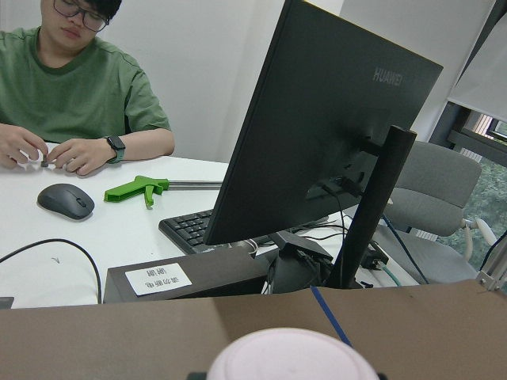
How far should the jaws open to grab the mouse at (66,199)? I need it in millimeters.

For the mouse at (66,199), the width is 61 mm.

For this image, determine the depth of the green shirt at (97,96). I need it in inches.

The z-distance from the camera to the green shirt at (97,96) is 40.7 in.

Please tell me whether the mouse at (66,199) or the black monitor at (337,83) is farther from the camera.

In terms of distance to the camera, between the mouse at (66,199) and the black monitor at (337,83) the larger belongs to the mouse.

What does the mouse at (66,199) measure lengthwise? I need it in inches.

The physical length of the mouse at (66,199) comes to roughly 3.9 in.

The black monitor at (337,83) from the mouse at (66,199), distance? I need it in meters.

The black monitor at (337,83) and the mouse at (66,199) sit about 0.530 m from each other.

